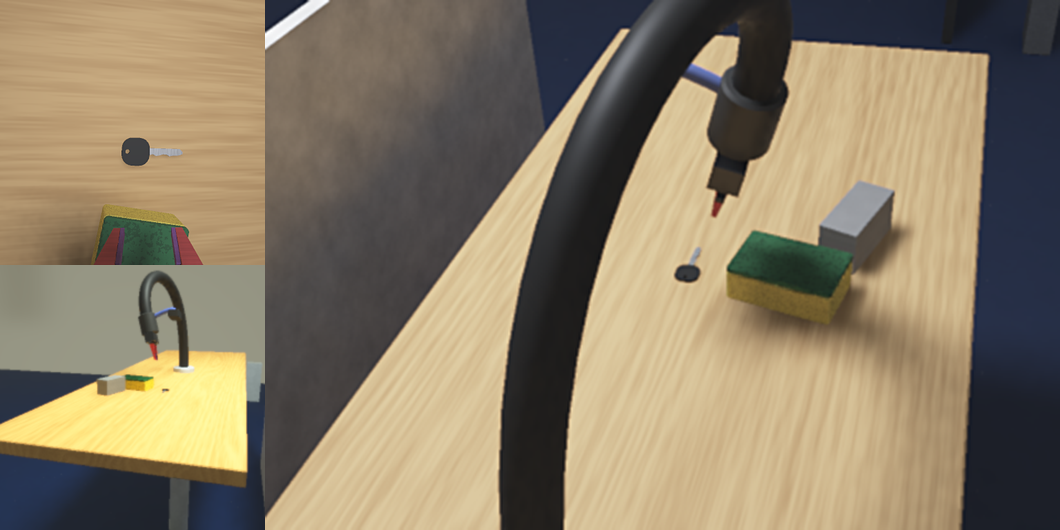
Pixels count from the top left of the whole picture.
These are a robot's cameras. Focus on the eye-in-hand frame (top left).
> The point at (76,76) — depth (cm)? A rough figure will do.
22
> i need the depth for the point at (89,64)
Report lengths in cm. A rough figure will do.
22
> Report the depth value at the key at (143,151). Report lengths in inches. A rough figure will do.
9
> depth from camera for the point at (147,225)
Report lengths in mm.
191
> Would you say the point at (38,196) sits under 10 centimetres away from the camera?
nope
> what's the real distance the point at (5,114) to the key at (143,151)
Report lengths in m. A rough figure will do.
0.12
